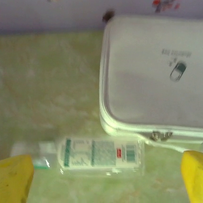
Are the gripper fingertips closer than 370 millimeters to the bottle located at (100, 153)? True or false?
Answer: True.
